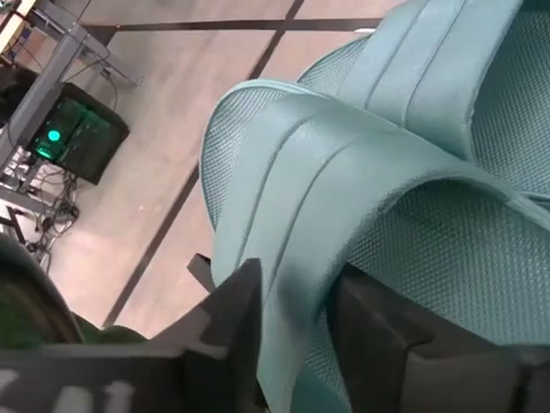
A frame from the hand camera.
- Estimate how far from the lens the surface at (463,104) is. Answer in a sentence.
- The surface at (463,104) sits about 5.2 inches away.
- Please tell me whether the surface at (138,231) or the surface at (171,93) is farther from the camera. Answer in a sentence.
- That's the surface at (171,93).
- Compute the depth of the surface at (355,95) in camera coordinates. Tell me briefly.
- Estimated at 6.8 inches.
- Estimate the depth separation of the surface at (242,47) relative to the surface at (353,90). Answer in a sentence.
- It's 77.7 inches deeper.
